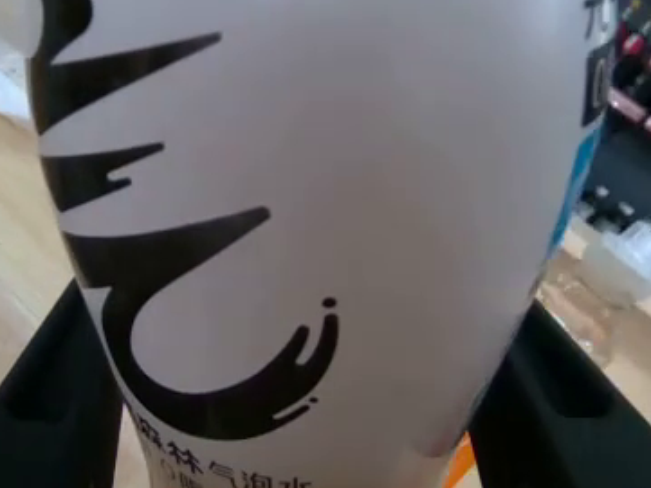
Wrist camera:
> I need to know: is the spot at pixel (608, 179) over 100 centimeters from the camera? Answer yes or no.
yes
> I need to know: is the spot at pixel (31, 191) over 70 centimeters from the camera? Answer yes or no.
no
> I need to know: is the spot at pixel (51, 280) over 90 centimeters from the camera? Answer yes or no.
no
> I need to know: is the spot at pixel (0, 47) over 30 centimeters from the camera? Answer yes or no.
yes
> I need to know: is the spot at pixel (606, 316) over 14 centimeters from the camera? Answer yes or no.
yes
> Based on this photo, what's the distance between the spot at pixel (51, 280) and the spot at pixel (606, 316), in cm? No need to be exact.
The spot at pixel (51, 280) and the spot at pixel (606, 316) are 34 centimeters apart.
